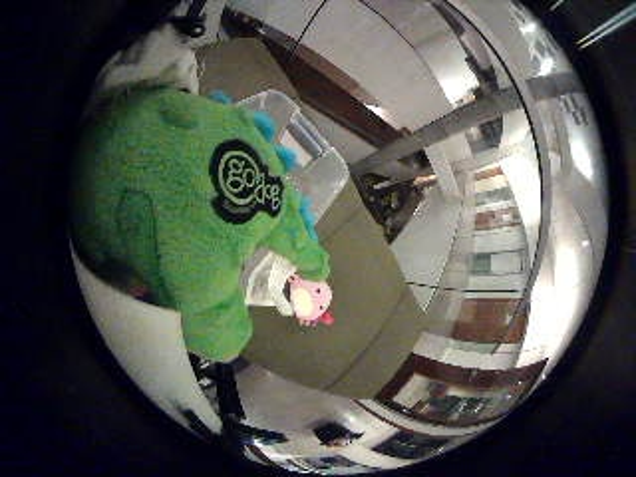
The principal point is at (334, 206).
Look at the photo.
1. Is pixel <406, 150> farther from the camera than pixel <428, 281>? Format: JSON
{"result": true}
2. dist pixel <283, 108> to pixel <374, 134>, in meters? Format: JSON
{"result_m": 5.40}
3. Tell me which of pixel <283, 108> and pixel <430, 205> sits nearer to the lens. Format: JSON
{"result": "pixel <283, 108>"}
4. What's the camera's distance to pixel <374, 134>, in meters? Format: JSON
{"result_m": 5.00}
